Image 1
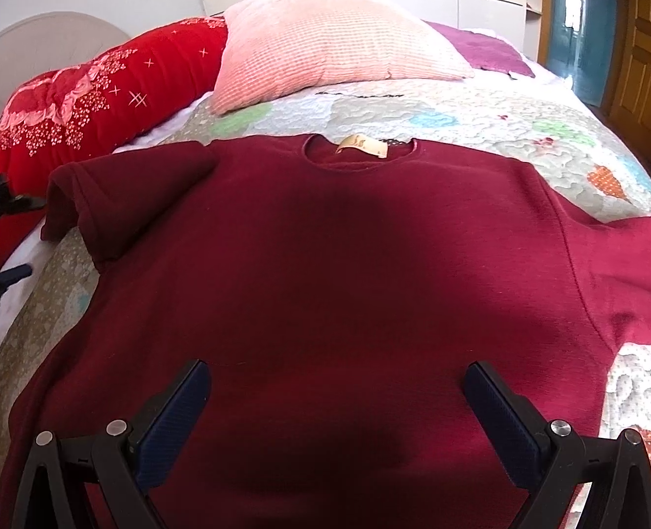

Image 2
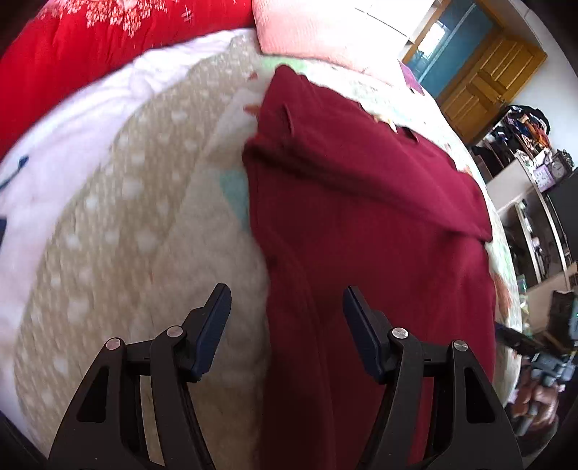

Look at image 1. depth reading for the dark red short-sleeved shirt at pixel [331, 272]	16 cm
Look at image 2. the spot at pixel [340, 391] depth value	10 cm
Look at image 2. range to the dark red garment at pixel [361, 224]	17 cm
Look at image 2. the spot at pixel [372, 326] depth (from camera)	8 cm
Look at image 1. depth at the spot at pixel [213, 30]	47 cm
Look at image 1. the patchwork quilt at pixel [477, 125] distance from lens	28 cm
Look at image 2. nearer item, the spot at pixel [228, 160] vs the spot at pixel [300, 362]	the spot at pixel [300, 362]
